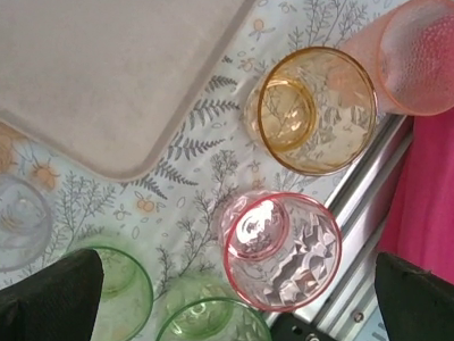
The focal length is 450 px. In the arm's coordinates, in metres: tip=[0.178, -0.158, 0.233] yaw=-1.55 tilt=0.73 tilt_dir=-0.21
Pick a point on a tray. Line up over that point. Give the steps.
Tray: at (86, 39)
Spot straight below the gripper: (184, 183)
Gap right in the picture ≈ -0.072 m
Gap up in the picture ≈ 0.112 m
Picture right, in the arm's axes = (cos(yaw), sin(yaw)) = (cos(-1.55), sin(-1.55)) = (0.021, -1.000)
Picture up, in the arm's axes = (-sin(yaw), cos(yaw)) = (1.000, 0.021)
Move = gap right × picture right + gap up × picture up = -0.072 × (0.021, -1.000) + 0.112 × (1.000, 0.021) = (0.110, 0.074) m
Goal = tip + move = (0.178, -0.158) + (0.110, 0.074) = (0.288, -0.084) m
Length of the move = √(0.110² + 0.074²) = 0.133 m
Already lined up (within 0.02 m)? 0.133 ≥ 0.02, so no
